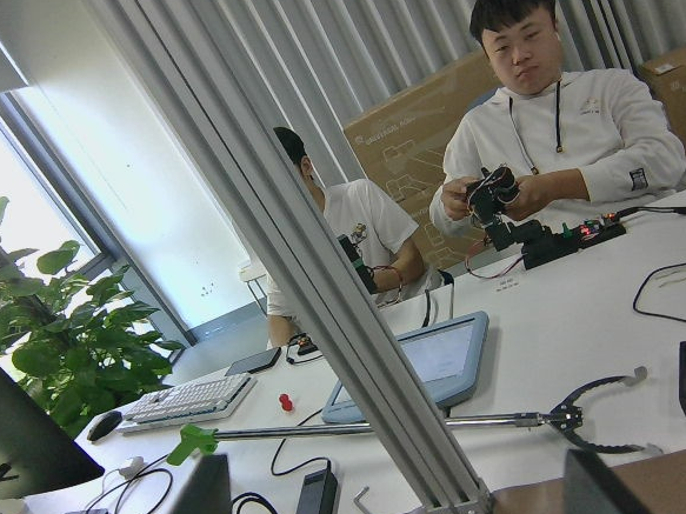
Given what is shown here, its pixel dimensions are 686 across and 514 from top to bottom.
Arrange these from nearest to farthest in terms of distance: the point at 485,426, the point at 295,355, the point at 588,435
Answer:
the point at 588,435
the point at 485,426
the point at 295,355

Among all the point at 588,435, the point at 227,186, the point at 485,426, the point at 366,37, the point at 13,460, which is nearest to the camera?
the point at 227,186

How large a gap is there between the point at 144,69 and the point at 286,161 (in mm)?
125

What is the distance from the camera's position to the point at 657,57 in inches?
112.40

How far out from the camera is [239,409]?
120.0 centimetres

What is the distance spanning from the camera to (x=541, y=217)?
130.8 cm

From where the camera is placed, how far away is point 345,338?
484 millimetres

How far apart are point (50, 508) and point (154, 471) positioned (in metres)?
0.305

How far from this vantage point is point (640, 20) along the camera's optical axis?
2821 millimetres

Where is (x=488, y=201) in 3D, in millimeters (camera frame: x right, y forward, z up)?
(305, 1140, 115)

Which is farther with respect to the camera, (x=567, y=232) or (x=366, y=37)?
(x=366, y=37)

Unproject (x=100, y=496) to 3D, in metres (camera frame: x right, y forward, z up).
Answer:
(-0.524, 1.182, -0.520)

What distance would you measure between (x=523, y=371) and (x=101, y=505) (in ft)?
2.992

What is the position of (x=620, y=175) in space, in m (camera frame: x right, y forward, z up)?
(0.625, 1.223, 0.183)

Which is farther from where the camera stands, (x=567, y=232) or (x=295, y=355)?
(x=295, y=355)

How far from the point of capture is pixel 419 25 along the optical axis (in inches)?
119.43

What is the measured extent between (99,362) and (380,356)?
2769 mm

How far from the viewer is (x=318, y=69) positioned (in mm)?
3246

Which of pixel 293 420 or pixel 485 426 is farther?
pixel 293 420

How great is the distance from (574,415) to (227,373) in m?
0.923

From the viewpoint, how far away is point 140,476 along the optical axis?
46.18 inches

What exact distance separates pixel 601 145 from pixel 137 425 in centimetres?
134.0

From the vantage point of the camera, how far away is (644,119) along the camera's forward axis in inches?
50.73
